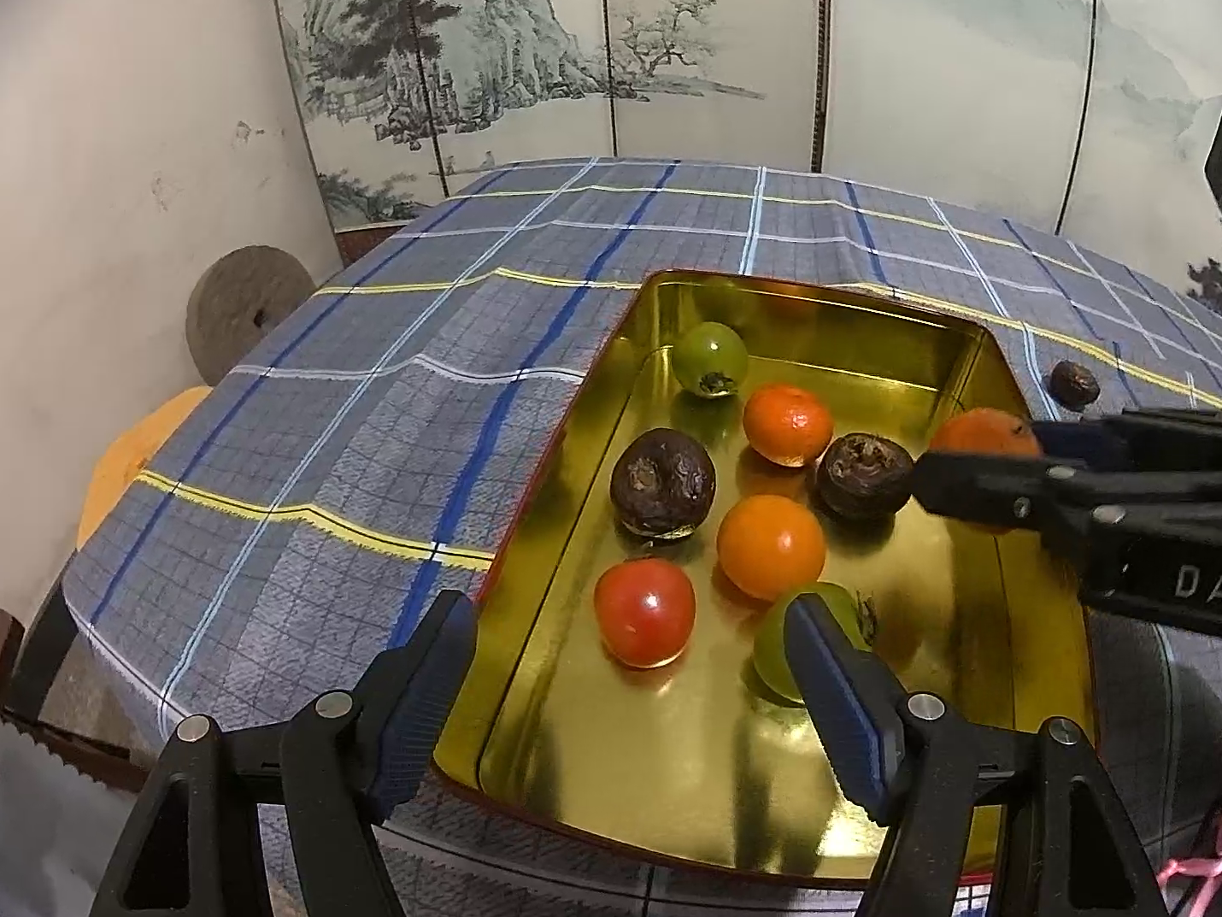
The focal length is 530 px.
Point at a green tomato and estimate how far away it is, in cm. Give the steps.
Pixel: (709, 358)
Edge pixels: (675, 342), (746, 378)
Size in the image = sqrt((746 - 675)^2 + (378 - 342)^2) = 80 px
Actual size ≈ 3.6 cm
Distance from the camera = focal length * actual size / size in the image = 530 * 3.6 / 80 = 23.9 cm
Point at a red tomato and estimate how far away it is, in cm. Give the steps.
Pixel: (645, 613)
Edge pixels: (597, 622), (696, 604)
Size in the image = sqrt((696 - 597)^2 + (622 - 604)^2) = 101 px
Actual size ≈ 3.0 cm
Distance from the camera = focal length * actual size / size in the image = 530 * 3.0 / 101 = 15.7 cm
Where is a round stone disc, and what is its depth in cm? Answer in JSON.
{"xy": [242, 318], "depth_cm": 115.6}
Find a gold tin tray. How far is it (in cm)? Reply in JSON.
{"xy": [712, 779], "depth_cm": 13.7}
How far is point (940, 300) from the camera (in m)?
0.321
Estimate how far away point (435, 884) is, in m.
0.111
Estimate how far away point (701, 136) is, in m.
0.903
